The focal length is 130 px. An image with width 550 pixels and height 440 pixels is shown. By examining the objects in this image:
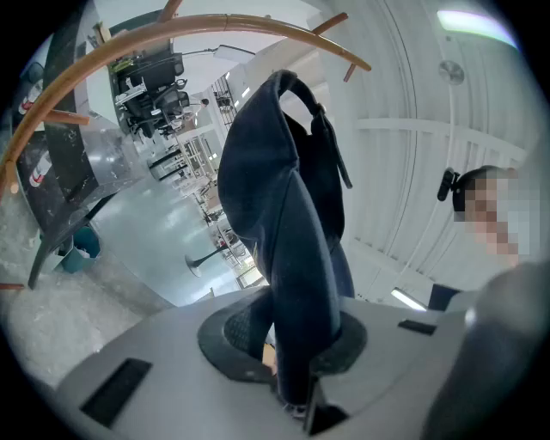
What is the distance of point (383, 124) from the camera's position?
104.4 centimetres

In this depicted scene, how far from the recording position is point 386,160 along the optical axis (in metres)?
1.28

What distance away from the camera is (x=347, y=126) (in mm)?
1212

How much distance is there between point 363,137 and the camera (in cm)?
130.1

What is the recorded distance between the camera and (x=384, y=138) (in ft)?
3.75

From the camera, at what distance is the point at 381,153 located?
1.28m

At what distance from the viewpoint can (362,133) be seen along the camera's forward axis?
127.6cm
